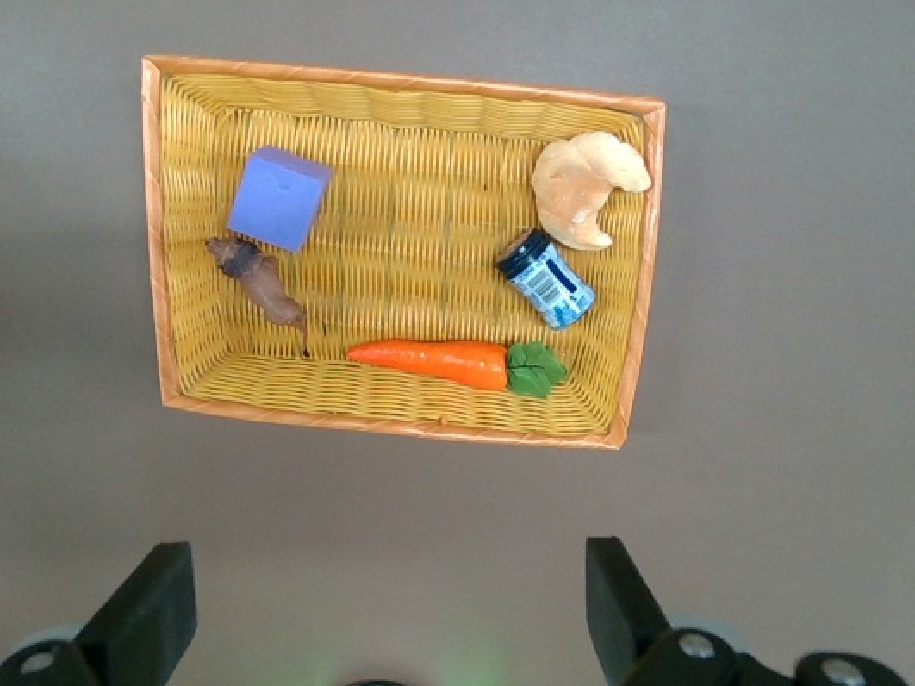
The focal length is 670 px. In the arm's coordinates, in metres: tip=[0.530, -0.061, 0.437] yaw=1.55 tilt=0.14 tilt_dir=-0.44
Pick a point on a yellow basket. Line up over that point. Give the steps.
Yellow basket: pixel (155, 236)
Where the gripper would land: (446, 256)
Error right in the picture ≈ -0.224 m
Error up in the picture ≈ 0.027 m
Picture right, in the arm's axes = (cos(yaw), sin(yaw)) = (cos(1.55), sin(1.55)) = (0.021, 1.000)
Picture up, in the arm's axes = (-sin(yaw), cos(yaw)) = (-1.000, 0.021)
Move = error right × picture right + error up × picture up = -0.224 × (0.021, 1.000) + 0.027 × (-1.000, 0.021) = (-0.032, -0.223) m
Target = tip + move = (0.530, -0.061) + (-0.032, -0.223) = (0.498, -0.284) m
Distance to move = √((-0.032)² + (-0.223)²) = 0.225 m
Lined up before moving (within 0.02 m)? 0.225 ≥ 0.02, so no
